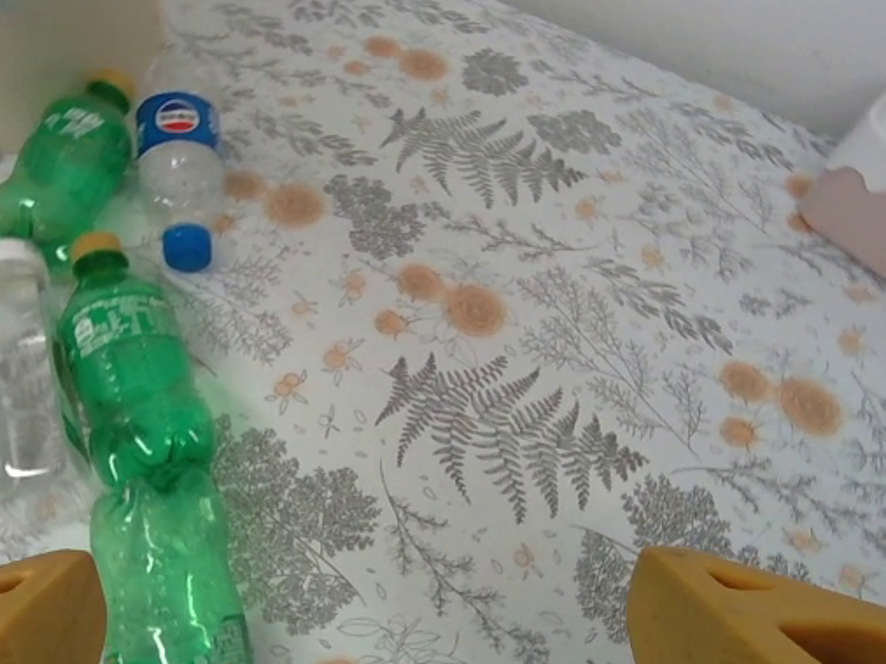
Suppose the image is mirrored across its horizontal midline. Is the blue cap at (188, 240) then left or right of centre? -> Left
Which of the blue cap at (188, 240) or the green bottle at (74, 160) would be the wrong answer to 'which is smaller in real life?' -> The green bottle
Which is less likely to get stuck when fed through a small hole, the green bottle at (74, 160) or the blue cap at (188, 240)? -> The blue cap
